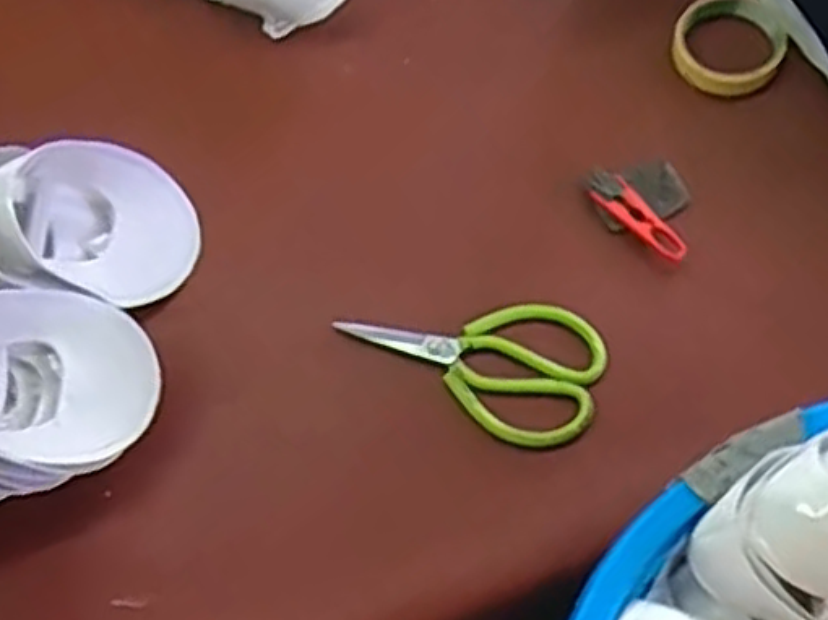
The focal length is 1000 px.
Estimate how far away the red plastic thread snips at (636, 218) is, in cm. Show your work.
Endpoints: (591, 175), (680, 263)
Actual size: about 9.2 cm
Size in pixels = sqrt((680 - 591)^2 + (263 - 175)^2) = 125 px
Distance from the camera = focal length * actual size / size in pixels = 1000 * 9.2 / 125 = 73.6 cm
